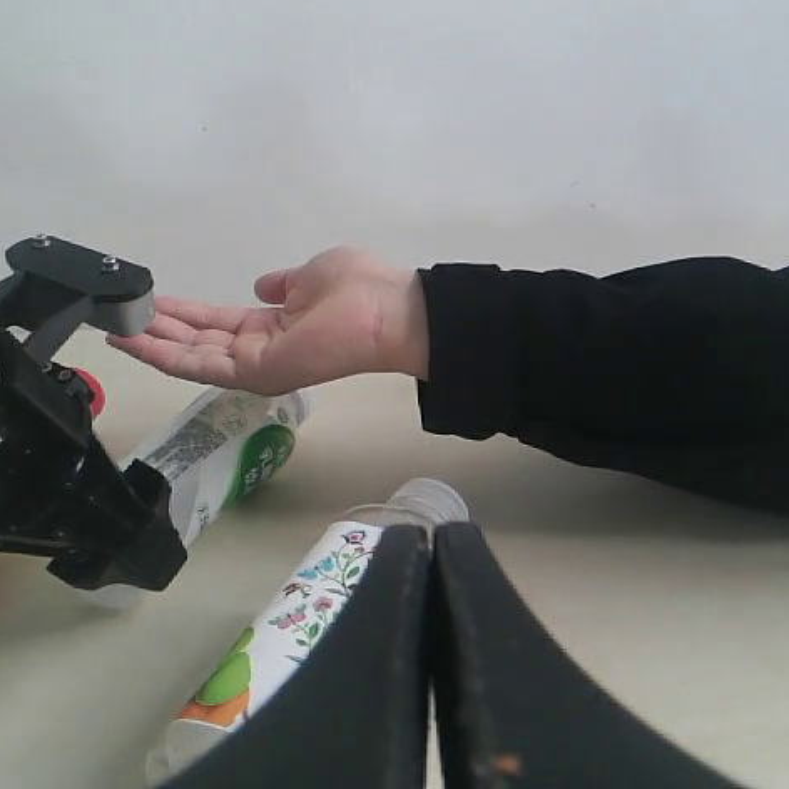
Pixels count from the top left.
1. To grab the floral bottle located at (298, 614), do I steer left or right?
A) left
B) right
A
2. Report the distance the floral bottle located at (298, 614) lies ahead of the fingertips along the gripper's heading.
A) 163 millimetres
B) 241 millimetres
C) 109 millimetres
A
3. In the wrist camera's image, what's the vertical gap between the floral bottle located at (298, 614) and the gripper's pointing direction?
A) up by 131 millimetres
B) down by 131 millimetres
B
